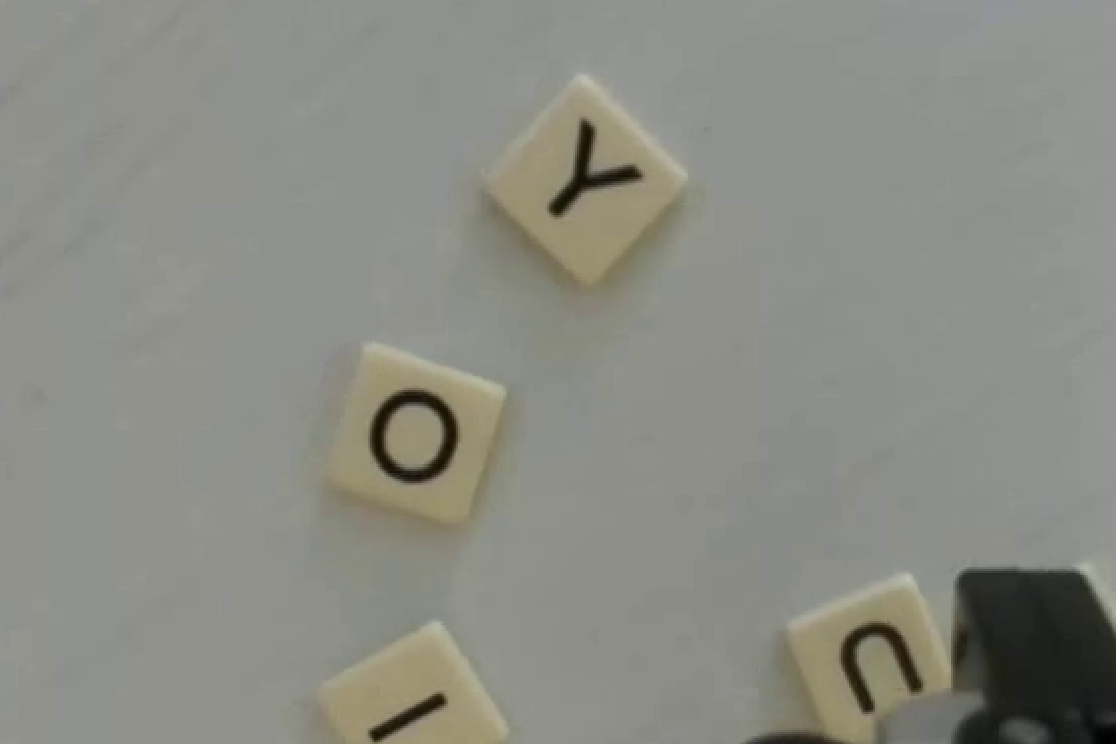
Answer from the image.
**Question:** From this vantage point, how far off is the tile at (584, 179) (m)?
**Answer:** 0.179 m or so.

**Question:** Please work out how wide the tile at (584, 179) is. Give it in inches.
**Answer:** 0.7 in

